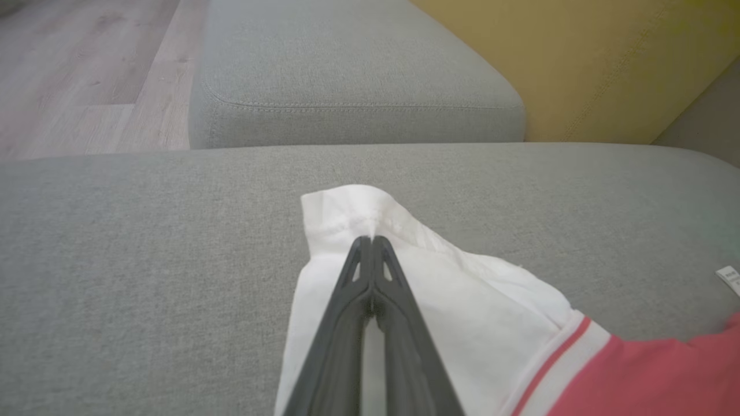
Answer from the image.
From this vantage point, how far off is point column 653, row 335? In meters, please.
It's roughly 0.163 m from the lens.

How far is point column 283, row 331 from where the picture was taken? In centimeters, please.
About 13.6 cm from the camera.

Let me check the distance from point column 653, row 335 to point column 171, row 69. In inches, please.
They're about 55.1 in apart.

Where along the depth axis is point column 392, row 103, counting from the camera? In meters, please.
0.404 m, roughly.

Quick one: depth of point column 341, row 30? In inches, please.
Somewhere near 18.6 in.

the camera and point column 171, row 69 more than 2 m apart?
no

